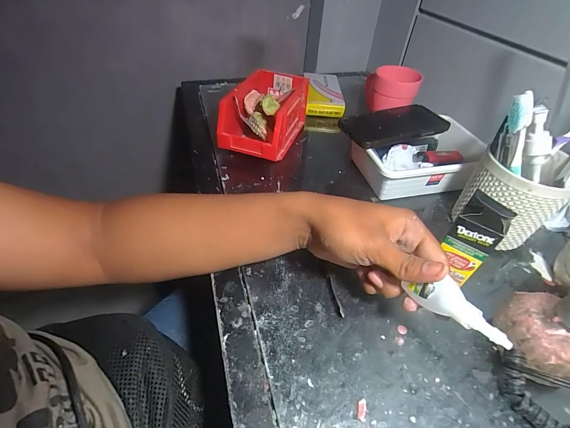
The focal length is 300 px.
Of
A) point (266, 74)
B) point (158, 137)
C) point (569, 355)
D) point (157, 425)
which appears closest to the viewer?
point (569, 355)

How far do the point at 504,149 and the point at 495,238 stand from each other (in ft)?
0.374

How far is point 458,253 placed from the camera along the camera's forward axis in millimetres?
293

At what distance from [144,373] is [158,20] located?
30.13 inches

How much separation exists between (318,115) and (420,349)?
0.456 m

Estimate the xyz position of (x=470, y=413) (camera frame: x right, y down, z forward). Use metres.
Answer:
(0.157, 0.168, 0.251)

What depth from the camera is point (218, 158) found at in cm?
48.7

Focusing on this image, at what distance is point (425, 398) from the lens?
0.844 feet

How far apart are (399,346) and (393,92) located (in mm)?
406

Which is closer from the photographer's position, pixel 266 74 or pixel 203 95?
pixel 266 74

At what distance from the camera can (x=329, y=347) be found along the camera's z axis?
28.4 cm

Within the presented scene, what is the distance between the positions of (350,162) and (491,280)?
0.840 ft

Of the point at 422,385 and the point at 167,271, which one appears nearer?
the point at 422,385

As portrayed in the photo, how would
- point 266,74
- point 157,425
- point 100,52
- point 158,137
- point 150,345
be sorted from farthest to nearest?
point 158,137 → point 100,52 → point 266,74 → point 150,345 → point 157,425

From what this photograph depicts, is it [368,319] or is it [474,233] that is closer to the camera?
[474,233]

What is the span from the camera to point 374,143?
41.3 centimetres

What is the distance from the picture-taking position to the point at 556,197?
11.91 inches

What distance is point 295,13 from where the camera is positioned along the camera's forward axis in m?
0.460

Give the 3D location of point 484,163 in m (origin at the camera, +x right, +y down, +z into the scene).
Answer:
(0.226, -0.057, 0.337)

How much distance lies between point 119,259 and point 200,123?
332 mm

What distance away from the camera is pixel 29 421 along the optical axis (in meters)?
0.210

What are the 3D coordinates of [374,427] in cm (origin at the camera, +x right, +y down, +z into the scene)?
(7.2, 17.2, 24.0)

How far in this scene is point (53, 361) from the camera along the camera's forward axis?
261 millimetres
